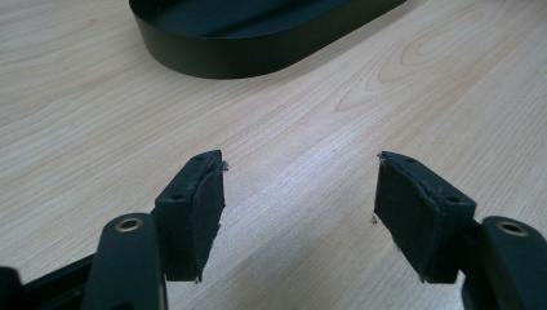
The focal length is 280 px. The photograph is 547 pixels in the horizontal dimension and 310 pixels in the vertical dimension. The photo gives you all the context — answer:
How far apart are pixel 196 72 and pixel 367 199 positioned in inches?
5.55

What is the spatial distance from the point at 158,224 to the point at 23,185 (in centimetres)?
12.4

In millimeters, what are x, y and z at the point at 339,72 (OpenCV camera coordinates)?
(50, -60, 204)

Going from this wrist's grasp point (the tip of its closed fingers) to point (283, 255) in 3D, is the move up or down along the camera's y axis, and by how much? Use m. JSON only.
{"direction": "down", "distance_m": 0.038}

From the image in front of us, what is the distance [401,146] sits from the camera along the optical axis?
0.531ft

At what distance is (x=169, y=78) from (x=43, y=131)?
0.272 feet

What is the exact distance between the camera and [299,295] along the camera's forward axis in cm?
11.3

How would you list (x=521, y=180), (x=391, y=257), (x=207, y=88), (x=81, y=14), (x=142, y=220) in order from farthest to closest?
(x=81, y=14), (x=207, y=88), (x=521, y=180), (x=391, y=257), (x=142, y=220)

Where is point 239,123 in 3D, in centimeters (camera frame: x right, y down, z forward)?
(-2.0, -1.9, 17.3)

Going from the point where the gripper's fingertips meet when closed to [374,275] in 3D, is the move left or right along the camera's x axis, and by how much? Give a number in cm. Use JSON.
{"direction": "right", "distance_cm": 3.3}

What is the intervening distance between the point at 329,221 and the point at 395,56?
0.155 metres

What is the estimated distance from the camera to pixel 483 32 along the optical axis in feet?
0.786

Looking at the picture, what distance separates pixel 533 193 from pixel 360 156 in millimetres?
88

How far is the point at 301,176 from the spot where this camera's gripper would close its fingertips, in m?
0.037

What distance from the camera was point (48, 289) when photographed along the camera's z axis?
0.058 meters

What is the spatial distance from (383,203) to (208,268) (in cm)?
7.7

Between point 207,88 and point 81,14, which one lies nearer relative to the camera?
point 207,88

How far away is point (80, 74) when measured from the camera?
201 millimetres

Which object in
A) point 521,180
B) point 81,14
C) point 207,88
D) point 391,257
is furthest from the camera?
point 81,14

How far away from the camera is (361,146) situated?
6.35 inches

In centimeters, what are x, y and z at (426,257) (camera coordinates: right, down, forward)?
(3.9, 2.6, 7.1)

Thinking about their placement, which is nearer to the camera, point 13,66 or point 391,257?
point 391,257

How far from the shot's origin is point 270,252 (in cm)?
12.4

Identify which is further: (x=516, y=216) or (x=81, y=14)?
(x=81, y=14)

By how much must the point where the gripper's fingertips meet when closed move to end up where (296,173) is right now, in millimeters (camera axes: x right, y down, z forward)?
(2, 4, 37)

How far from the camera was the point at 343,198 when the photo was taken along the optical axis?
0.141m

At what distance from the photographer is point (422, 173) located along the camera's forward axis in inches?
3.15
